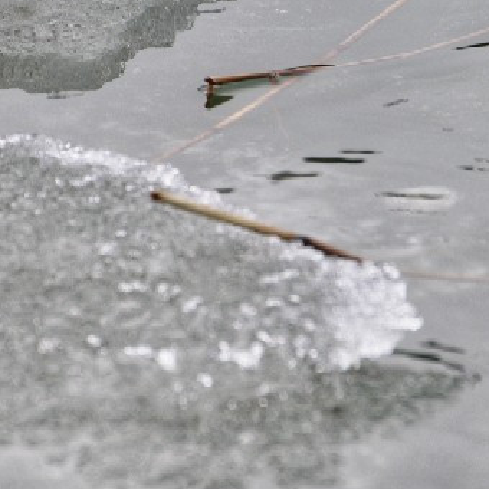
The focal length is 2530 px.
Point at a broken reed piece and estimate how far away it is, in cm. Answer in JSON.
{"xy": [250, 225], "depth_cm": 124.3}
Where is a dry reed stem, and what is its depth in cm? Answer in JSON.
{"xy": [304, 69], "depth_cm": 137.3}
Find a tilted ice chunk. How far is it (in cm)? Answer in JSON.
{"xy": [53, 304], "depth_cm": 120.4}
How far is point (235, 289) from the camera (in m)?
1.210
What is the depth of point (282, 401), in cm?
116.1
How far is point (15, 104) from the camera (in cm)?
135.4
